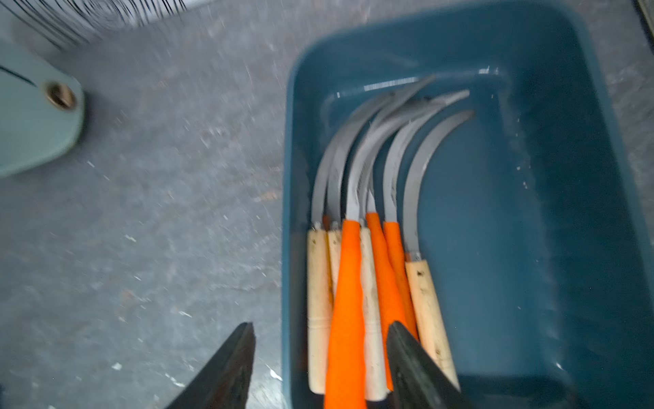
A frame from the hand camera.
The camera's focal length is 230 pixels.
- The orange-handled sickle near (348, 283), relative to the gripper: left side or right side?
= right
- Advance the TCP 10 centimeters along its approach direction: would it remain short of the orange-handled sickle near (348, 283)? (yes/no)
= no
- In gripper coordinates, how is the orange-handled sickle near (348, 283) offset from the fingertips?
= right 2.1 centimeters, then down 5.2 centimeters, then forward 8.1 centimeters
